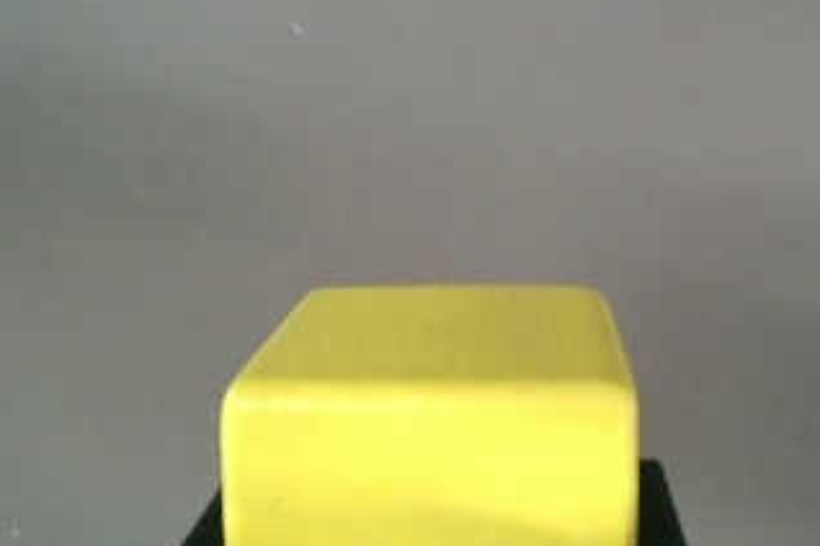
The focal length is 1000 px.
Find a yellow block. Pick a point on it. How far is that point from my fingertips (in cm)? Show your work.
Where the fingertips would meet: pixel (456, 513), depth ≈ 16.4 cm
Yellow block: pixel (431, 441), depth ≈ 12.5 cm
Ahead = object depth - fingertip depth = 12.5 - 16.4 = -3.9 cm
Right of the fingertips ≈ 0.0 cm
Down from the fingertips ≈ -2.3 cm
Straight-line distance = √(ahead² + right² + down²) = √((-3.9)² + 0.0² + (-2.3)²) = 4.5 cm
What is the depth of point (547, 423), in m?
0.12
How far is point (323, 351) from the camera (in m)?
0.14
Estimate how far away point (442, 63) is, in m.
0.39
